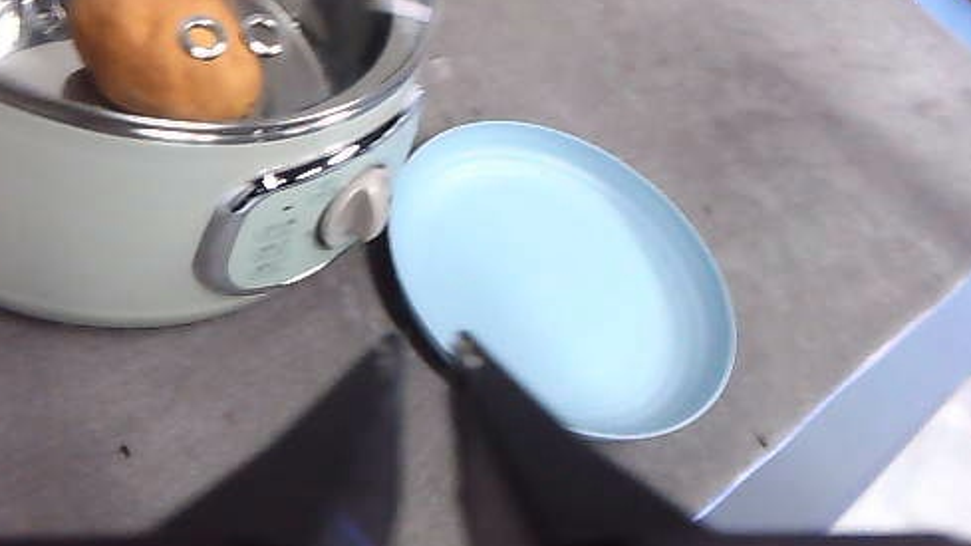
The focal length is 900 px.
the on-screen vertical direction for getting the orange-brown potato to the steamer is down
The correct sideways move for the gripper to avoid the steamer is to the right.
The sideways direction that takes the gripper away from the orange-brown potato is right.
